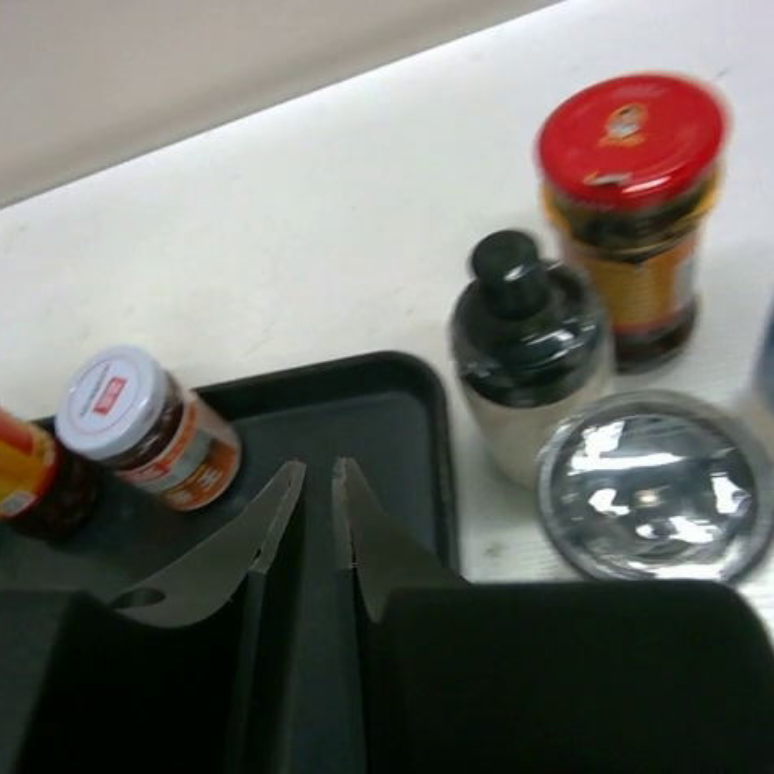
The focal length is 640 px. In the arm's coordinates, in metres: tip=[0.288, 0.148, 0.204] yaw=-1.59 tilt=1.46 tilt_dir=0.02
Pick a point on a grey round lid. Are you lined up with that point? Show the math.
Grey round lid: pixel (655, 487)
Where the gripper would land if it went straight down: (484, 638)
Error right in the image ≈ 0.076 m
Error up in the image ≈ 0.007 m
Image right, in the arm's axes = (cos(yaw), sin(yaw)) = (cos(-1.59), sin(-1.59)) = (-0.019, -1.000)
Image up, in the arm's axes = (-sin(yaw), cos(yaw)) = (1.000, -0.019)
Move = error right × image right + error up × image up = 0.076 × (-0.019, -1.000) + 0.007 × (1.000, -0.019) = (0.006, -0.076) m
Target = tip + move = (0.288, 0.148) + (0.006, -0.076) = (0.294, 0.072) m
Distance to move = √(0.006² + (-0.076)²) = 0.076 m
Lined up (within 0.02 m)? 0.076 ≥ 0.02, so no
